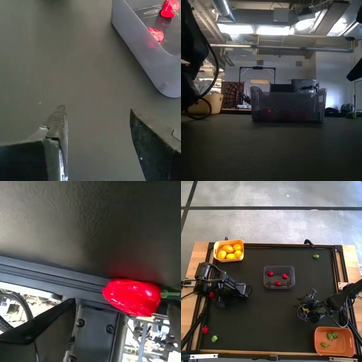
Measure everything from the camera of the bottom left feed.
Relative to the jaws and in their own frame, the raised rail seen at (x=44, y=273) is 6.2 centimetres left, 1.0 centimetres up and 3.2 centimetres forward.
